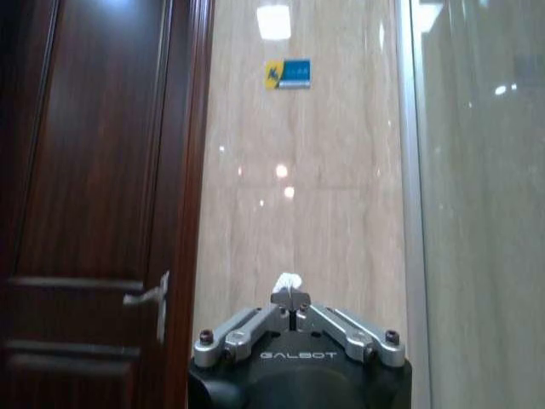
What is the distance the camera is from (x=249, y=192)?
734 millimetres

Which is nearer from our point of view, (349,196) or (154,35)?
(349,196)

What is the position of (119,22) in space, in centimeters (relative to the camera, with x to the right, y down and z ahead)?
(-54.6, -48.1, 94.4)

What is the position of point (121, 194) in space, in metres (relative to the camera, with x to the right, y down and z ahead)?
(-0.483, -0.031, 0.847)

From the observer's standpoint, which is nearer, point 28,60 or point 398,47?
point 398,47

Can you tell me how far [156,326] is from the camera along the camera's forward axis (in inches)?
30.46

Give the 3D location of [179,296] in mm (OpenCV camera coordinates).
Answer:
(-245, 165, 686)

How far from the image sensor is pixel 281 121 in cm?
76.0

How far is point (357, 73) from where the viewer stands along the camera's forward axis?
0.763 meters

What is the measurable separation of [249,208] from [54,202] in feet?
2.105

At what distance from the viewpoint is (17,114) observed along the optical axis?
91.2 cm

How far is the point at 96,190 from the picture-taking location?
0.855 meters

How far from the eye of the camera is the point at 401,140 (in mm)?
719

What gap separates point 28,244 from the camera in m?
0.840

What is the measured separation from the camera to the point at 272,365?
119 mm

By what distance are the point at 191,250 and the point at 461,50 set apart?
2.917ft

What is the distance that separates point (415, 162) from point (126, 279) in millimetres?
838

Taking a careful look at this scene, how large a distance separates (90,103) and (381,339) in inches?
42.09

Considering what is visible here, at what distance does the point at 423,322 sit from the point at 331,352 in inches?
24.36

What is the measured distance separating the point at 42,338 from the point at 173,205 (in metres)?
0.473
